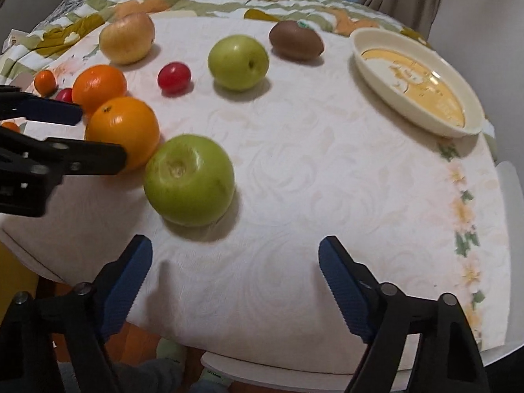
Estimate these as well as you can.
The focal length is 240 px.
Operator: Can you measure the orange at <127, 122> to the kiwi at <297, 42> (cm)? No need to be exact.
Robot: Roughly 19 centimeters
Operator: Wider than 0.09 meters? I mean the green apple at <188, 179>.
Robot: No
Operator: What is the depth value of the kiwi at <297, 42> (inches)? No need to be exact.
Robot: Roughly 9 inches
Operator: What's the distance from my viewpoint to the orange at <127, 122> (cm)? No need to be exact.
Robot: Roughly 15 centimeters
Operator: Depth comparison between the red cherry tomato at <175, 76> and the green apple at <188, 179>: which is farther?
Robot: The red cherry tomato
